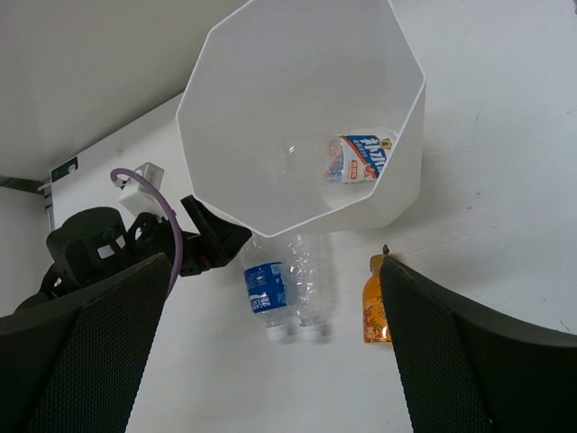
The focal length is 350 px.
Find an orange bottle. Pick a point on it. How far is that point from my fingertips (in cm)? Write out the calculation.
Where the fingertips would meet: pixel (273, 261), depth ≈ 14.9 cm
Orange bottle: pixel (375, 331), depth ≈ 44.4 cm
Ahead = object depth - fingertip depth = 44.4 - 14.9 = 29.5 cm
Right of the fingertips ≈ 11.6 cm
Down from the fingertips ≈ 12.1 cm
Straight-line distance = sqrt(ahead^2 + right^2 + down^2) = sqrt(29.5^2 + 11.6^2 + 12.1^2) = 33.9 cm
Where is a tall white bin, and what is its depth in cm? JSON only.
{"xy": [289, 68], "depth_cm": 38.2}
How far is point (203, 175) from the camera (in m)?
0.333
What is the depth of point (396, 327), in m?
0.126
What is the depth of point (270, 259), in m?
0.602
